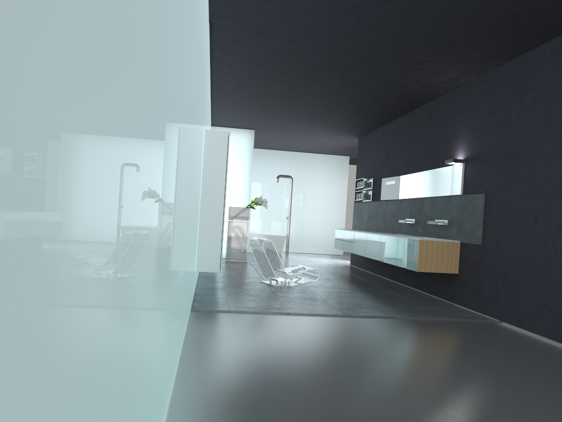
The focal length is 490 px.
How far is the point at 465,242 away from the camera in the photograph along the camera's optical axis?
805 centimetres

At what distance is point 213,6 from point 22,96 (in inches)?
236

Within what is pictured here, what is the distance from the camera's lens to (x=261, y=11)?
5981 mm

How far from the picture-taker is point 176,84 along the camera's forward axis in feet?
7.53

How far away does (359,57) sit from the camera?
7.42m

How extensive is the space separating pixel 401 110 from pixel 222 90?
391cm

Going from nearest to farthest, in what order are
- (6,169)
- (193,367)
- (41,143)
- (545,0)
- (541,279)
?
1. (6,169)
2. (41,143)
3. (193,367)
4. (545,0)
5. (541,279)

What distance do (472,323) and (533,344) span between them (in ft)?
3.54

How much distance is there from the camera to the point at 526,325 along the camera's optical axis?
6415 millimetres

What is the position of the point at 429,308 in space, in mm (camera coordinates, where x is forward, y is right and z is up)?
(7705, 2351, -1375)

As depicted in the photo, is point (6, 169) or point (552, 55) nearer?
point (6, 169)

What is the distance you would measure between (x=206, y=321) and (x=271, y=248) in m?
3.48

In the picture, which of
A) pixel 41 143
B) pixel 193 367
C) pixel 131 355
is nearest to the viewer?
pixel 41 143

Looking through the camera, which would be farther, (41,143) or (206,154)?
(206,154)

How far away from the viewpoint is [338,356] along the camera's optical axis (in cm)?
470

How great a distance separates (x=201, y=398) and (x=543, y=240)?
4.88 m

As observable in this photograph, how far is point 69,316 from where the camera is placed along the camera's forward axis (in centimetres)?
74

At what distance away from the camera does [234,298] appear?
749cm

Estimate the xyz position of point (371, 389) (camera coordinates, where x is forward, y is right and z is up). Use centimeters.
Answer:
(383, 71, -132)

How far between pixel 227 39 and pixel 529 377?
5.67m

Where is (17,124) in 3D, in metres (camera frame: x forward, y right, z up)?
(0.50, -0.27, 0.10)

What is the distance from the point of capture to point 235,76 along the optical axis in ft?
29.0

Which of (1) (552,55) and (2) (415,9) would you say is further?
(1) (552,55)
